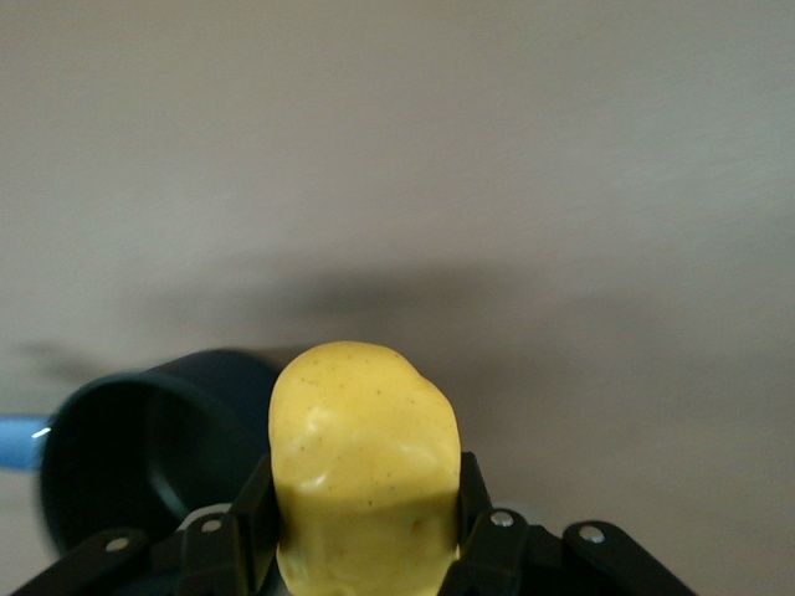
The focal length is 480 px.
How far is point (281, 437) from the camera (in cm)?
13.2
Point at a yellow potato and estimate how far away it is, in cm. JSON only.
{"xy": [365, 443], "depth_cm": 12.4}
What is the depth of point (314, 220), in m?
0.31
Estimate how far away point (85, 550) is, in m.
0.10
